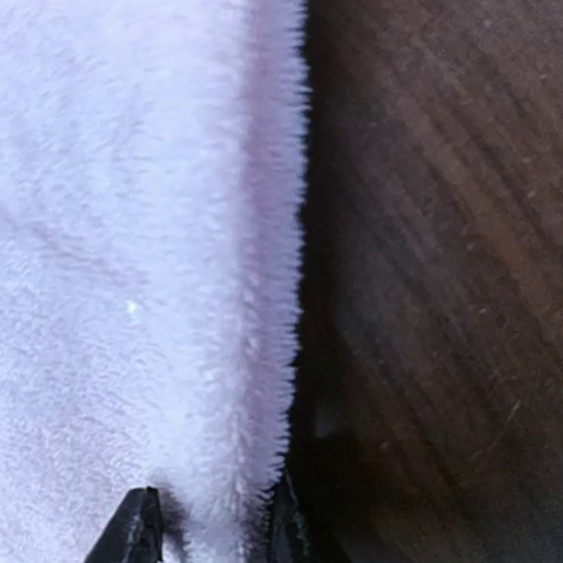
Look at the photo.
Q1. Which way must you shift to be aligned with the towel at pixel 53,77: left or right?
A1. Left

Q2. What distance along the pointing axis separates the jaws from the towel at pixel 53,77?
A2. Around 0.043 m

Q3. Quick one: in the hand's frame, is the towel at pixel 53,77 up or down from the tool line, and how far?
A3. Up by 0.077 m

